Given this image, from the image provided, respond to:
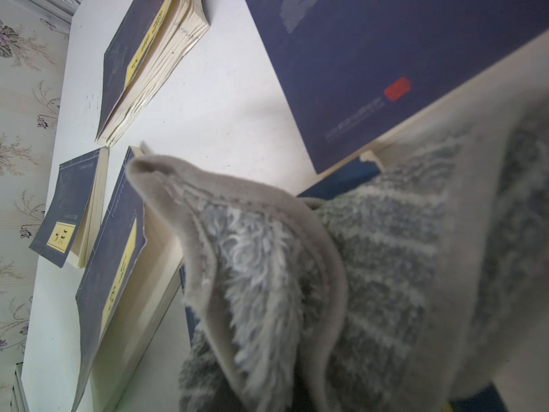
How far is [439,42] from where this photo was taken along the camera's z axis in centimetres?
7.8

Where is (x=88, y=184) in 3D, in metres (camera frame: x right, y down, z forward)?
(-0.214, -0.023, 0.247)

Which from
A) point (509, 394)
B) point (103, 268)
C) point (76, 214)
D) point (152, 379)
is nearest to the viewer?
point (509, 394)

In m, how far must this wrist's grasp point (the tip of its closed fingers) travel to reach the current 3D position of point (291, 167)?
0.07

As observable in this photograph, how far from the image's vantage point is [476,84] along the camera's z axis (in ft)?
0.24

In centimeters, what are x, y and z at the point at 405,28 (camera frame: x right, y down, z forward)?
(4.5, -5.7, 8.3)

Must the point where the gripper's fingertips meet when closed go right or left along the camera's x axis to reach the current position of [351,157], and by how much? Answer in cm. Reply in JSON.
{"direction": "right", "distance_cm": 3.6}

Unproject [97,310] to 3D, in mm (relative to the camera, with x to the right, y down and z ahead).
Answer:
(-148, 81, 181)

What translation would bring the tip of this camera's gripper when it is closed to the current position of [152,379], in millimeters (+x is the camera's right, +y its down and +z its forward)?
(-77, 61, 57)

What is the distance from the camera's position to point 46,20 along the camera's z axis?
0.46 meters

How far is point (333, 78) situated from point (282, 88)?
0.03 meters

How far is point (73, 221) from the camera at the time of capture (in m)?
0.25

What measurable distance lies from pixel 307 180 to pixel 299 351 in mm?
60

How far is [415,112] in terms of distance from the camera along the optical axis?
0.08m

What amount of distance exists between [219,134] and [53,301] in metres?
0.39

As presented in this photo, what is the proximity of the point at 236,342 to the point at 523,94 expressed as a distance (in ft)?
0.33

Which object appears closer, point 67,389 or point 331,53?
point 331,53

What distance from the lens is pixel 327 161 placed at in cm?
9.5

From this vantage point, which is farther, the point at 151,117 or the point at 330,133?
the point at 151,117

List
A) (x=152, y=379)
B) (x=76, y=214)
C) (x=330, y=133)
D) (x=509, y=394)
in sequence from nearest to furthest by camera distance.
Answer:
(x=509, y=394) < (x=330, y=133) < (x=152, y=379) < (x=76, y=214)

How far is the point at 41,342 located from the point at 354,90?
53.9 cm

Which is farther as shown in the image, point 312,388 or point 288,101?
point 288,101

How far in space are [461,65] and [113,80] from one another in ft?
0.95

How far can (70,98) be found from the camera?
396mm

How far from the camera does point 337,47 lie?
0.316 feet

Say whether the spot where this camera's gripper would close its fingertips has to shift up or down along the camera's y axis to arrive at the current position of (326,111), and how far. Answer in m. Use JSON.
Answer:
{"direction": "up", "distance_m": 0.087}

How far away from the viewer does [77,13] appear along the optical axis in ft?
1.42
